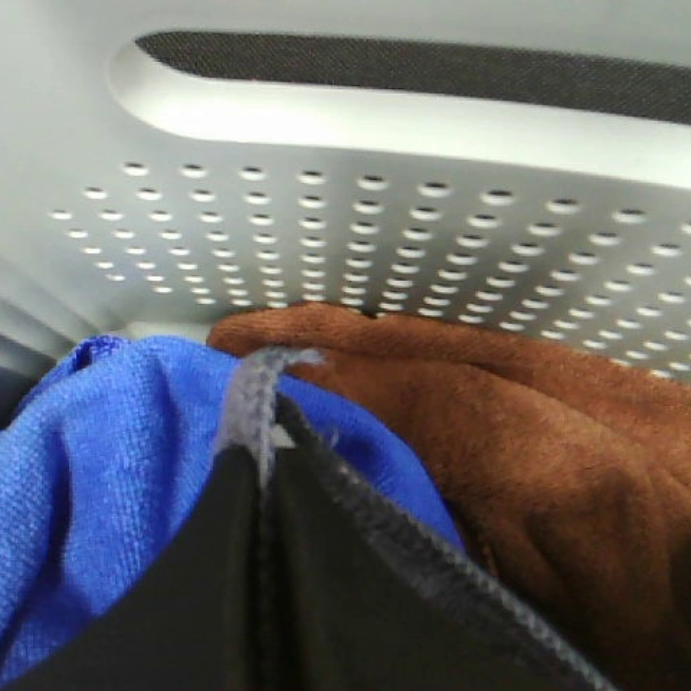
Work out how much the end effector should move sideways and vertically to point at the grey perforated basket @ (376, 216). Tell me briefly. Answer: Roughly 0.9 inches to the right and 1.7 inches up.
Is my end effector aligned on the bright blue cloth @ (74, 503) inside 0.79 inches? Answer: No.
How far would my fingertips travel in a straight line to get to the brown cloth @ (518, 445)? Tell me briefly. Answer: The brown cloth @ (518, 445) is 3.4 inches away.
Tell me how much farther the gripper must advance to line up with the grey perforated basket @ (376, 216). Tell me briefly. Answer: Looks like 1.1 inches.
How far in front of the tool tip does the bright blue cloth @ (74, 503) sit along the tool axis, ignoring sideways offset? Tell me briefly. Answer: 0.7 inches from the fingertips.
